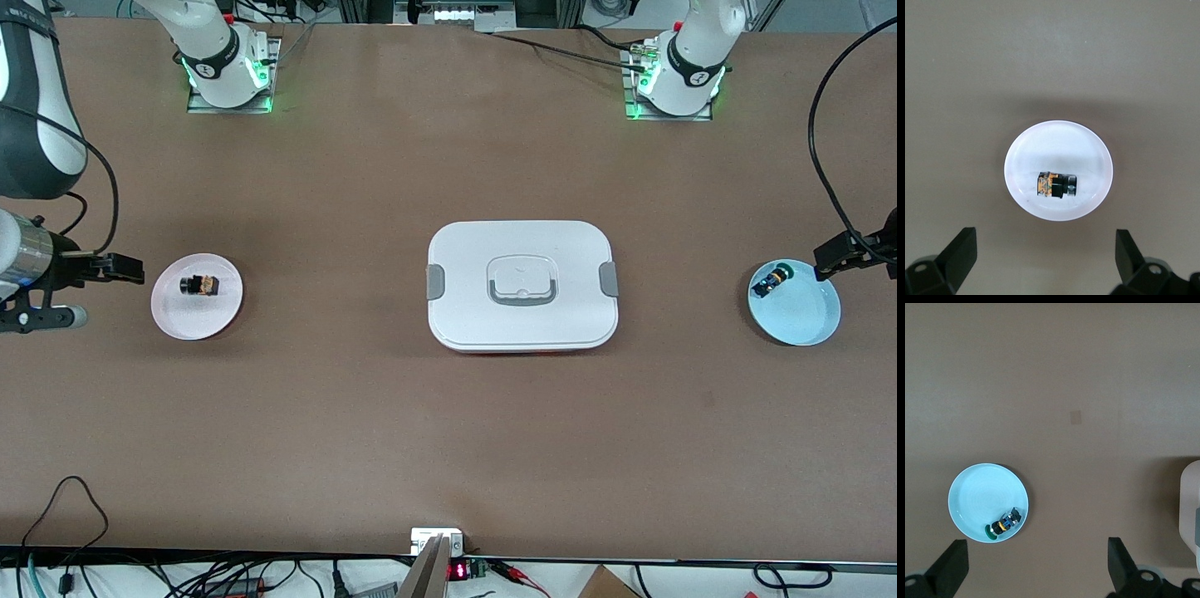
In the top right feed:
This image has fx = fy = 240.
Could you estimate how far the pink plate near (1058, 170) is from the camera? Around 42.1 cm
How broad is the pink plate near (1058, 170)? Around 18.4 cm
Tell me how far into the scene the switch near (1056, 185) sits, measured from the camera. Around 39.7 cm
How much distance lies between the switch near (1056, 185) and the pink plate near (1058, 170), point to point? Around 3.3 cm
